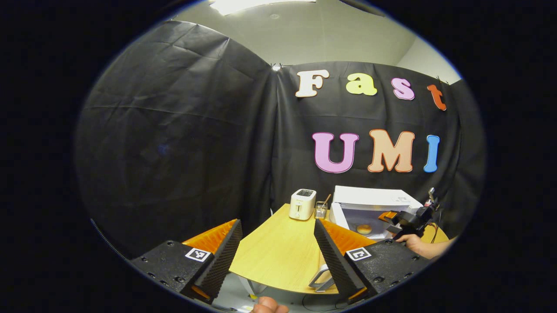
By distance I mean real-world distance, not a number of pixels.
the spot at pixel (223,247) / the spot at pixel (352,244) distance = 4.2 in
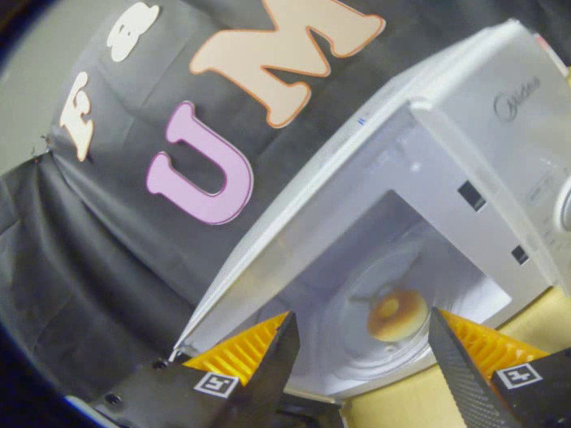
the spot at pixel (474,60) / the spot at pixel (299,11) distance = 20.7 in
